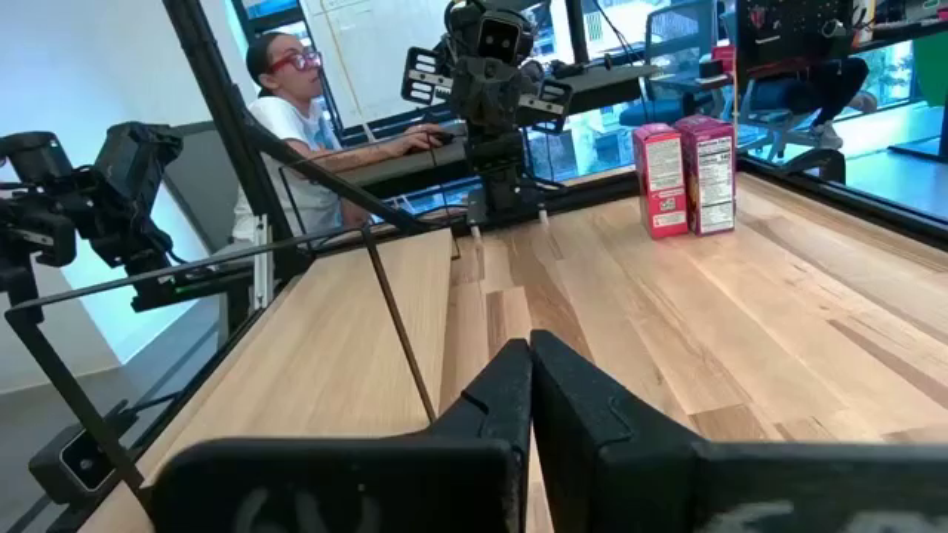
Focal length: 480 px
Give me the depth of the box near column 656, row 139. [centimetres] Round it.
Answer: It's roughly 54 cm from the lens.
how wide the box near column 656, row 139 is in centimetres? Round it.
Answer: It's about 5 cm across.
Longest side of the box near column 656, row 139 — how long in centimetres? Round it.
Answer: Somewhere around 13 cm.
